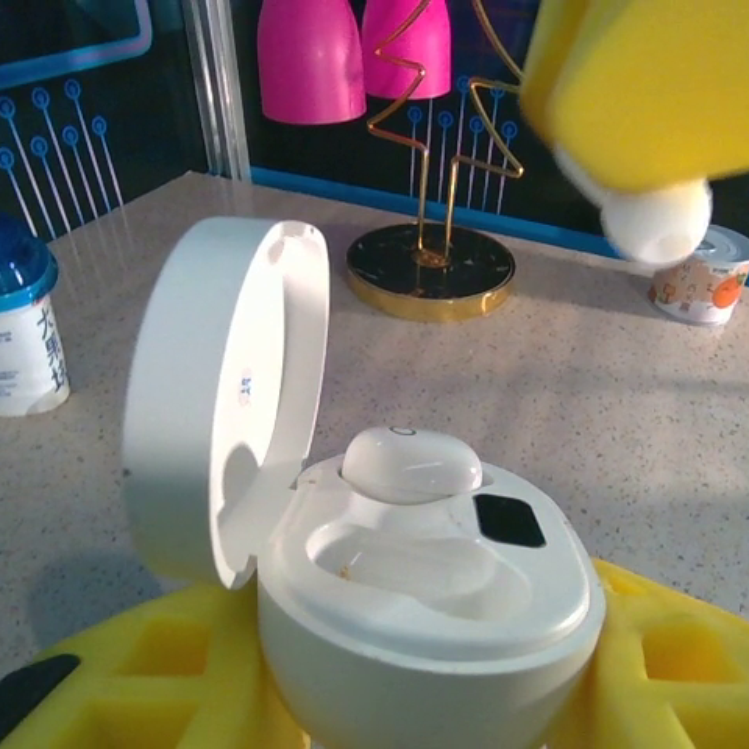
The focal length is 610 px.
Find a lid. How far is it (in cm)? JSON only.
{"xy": [230, 350], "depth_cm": 5.1}
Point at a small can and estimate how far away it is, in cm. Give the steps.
Location: (698, 292)
Edge pixels: (682, 321), (722, 227)
Apparent size = √((722 − 682)² + (321 − 227)²) = 102 px
Actual size ≈ 9.2 cm
Distance from the camera = focal length × actual size ÷ apparent size = 610 × 9.2 ÷ 102 = 55.0 cm
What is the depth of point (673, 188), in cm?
7.3
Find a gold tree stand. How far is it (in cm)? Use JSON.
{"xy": [425, 272], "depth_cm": 54.1}
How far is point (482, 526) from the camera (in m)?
0.075
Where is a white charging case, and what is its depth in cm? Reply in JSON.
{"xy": [439, 623], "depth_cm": 5.4}
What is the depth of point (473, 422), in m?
0.419
